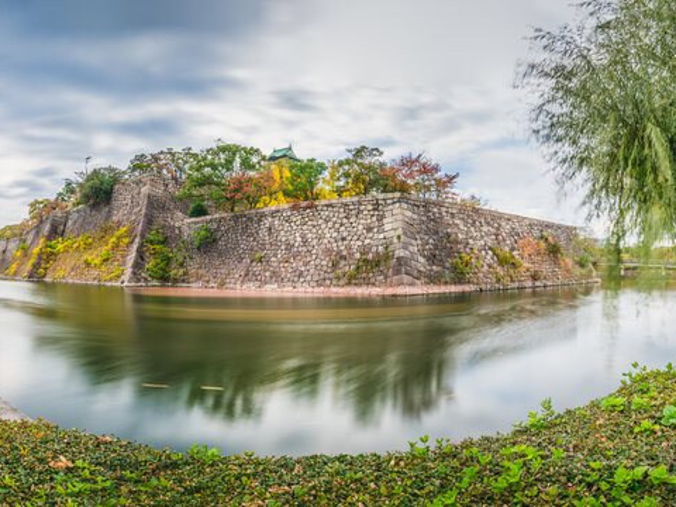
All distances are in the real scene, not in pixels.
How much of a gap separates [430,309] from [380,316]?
2.22 metres

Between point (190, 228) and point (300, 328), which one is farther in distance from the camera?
point (190, 228)

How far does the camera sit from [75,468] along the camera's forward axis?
10.3 feet

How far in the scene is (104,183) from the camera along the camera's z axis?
3469 centimetres

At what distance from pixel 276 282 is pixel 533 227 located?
50.8ft

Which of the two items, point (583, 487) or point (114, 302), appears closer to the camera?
point (583, 487)

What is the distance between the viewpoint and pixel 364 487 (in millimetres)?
2877

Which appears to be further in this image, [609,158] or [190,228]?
[190,228]

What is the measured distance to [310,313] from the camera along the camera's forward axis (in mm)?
12999

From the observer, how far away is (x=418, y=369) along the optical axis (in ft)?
23.1

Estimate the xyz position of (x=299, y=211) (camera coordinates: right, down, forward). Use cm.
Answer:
(-182, -194, 2178)

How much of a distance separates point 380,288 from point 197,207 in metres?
15.9

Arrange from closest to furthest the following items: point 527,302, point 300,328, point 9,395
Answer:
1. point 9,395
2. point 300,328
3. point 527,302

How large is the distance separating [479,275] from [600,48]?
1689 centimetres

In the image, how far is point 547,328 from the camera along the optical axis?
11.2 m

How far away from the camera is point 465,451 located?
3.33m

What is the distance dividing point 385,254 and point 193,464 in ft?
50.6

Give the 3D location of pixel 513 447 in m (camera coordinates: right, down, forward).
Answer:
(1.23, 1.36, 3.29)

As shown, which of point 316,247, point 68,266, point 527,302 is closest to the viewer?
point 527,302

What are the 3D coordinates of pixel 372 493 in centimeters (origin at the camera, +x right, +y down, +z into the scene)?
(20, 142, 277)

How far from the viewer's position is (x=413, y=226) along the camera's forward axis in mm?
19024

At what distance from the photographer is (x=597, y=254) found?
5279mm

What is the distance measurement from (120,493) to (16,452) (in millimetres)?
1028
